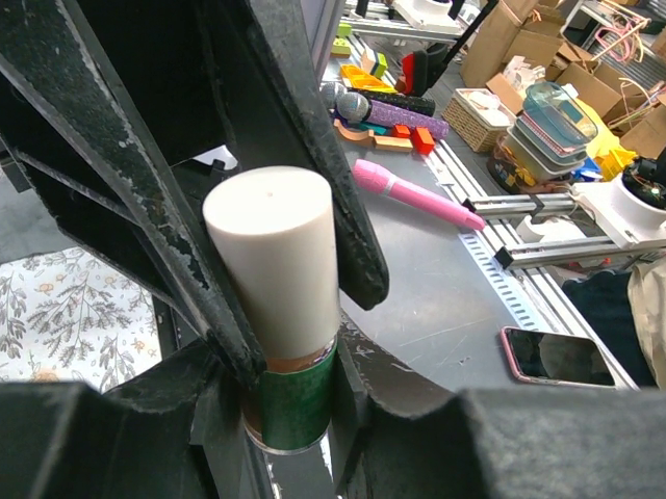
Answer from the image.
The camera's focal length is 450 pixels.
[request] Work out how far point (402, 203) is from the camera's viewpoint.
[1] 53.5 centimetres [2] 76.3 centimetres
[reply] [2]
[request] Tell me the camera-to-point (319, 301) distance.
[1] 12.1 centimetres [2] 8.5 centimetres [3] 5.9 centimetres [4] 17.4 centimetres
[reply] [2]
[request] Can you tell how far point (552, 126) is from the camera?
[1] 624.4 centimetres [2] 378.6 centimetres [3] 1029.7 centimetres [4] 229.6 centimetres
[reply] [4]
